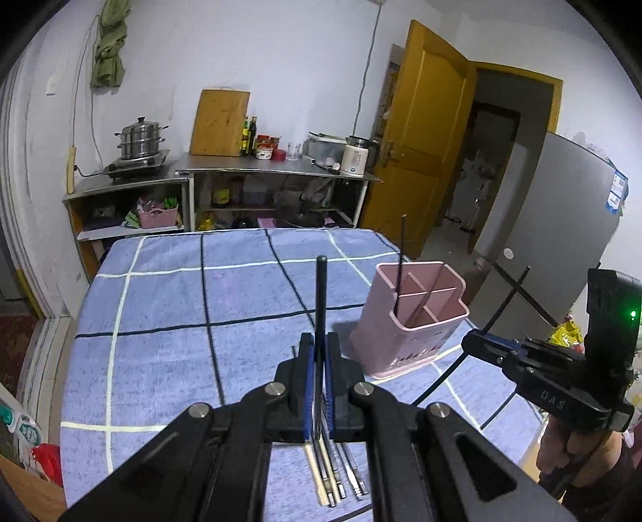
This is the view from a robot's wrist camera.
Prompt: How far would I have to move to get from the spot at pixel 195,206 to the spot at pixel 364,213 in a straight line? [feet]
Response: 3.7 ft

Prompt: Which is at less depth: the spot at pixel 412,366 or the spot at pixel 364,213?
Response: the spot at pixel 412,366

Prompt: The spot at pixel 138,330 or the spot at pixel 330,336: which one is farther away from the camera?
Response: the spot at pixel 138,330

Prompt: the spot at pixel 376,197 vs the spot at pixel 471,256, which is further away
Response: the spot at pixel 471,256

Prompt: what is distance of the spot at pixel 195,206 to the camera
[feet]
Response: 4.4 ft

